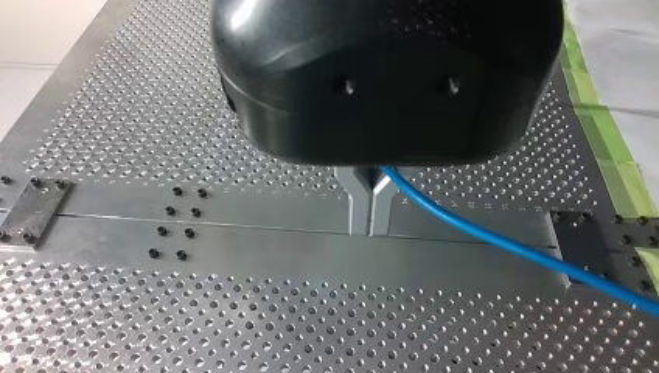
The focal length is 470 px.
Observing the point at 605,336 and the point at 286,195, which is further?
the point at 286,195

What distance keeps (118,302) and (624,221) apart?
57.1cm

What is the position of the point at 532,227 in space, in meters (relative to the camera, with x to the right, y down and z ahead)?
(0.230, 0.031, 0.551)

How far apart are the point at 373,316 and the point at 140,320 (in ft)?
0.76

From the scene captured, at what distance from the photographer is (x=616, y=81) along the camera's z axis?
0.75m

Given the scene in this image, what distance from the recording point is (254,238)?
53.3cm

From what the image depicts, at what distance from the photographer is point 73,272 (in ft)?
1.64

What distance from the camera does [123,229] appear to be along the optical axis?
1.762 ft

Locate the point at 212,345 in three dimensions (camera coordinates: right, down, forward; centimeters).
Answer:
(-11.7, 13.8, 45.0)

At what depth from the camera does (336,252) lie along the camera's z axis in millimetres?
523

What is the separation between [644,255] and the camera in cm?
52.8

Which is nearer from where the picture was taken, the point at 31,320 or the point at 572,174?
the point at 31,320

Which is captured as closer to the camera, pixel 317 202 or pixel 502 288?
pixel 502 288

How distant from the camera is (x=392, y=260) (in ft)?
1.70

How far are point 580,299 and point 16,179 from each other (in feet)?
2.18

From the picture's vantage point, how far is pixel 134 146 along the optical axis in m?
0.62

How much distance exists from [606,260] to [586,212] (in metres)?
0.07
